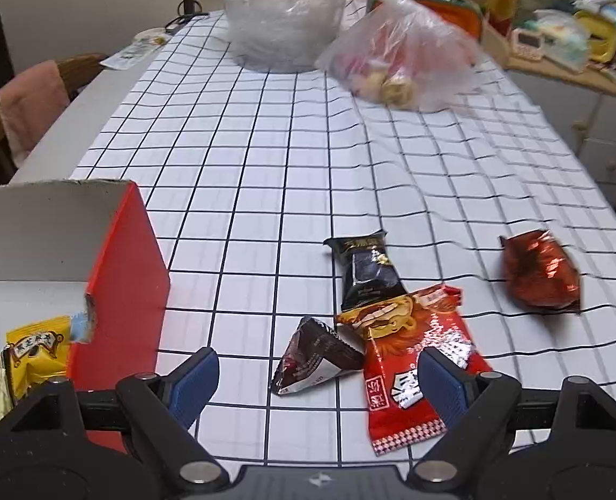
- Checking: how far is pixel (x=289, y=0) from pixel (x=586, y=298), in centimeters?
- 56.6 cm
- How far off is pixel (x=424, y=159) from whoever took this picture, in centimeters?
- 45.3 cm
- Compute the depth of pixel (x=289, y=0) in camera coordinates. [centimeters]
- 53.2 cm
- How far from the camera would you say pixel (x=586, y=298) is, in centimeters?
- 31.2 cm
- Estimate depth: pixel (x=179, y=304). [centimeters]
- 30.9 cm
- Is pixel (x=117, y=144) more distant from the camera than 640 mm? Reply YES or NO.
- NO
